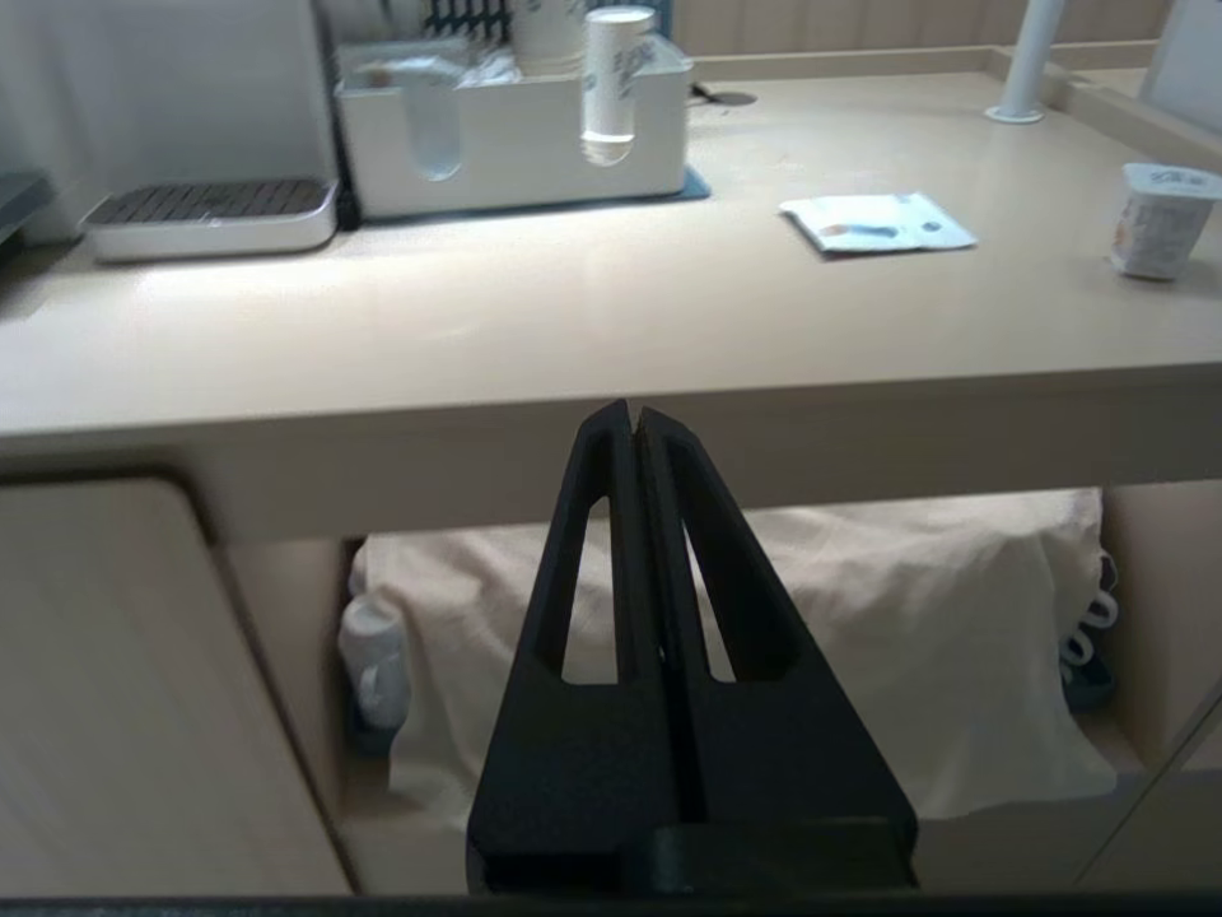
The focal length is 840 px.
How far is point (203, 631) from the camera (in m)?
0.575
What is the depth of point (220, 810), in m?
0.725
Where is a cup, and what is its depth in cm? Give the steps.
Pixel: (1161, 219)
Endpoints: (1168, 281), (1185, 167)
Size in pixels = √((1185 - 1168)² + (281 - 167)²) = 115 px
Actual size ≈ 7.7 cm
Distance = focal length · actual size / size in pixels = 840 · 7.7 / 115 = 56.2 cm
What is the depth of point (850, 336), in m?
0.533
